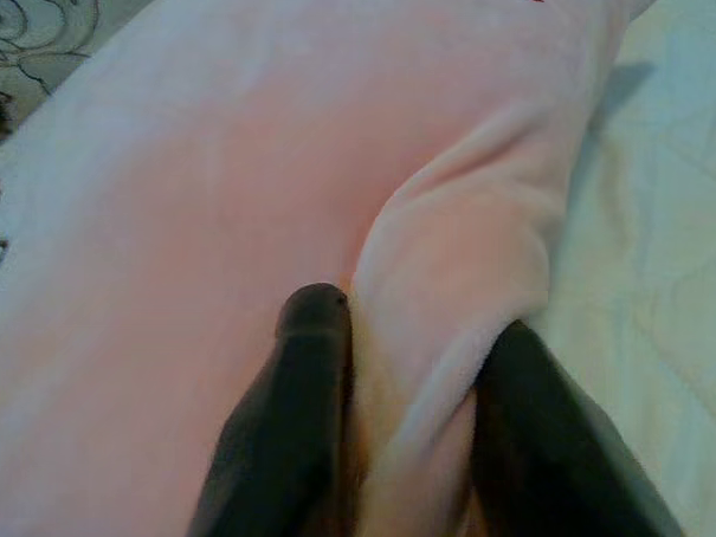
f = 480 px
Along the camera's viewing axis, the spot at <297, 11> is six inches out.
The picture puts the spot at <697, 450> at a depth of seven inches.
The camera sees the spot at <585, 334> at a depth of eight inches.
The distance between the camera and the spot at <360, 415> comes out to three inches.
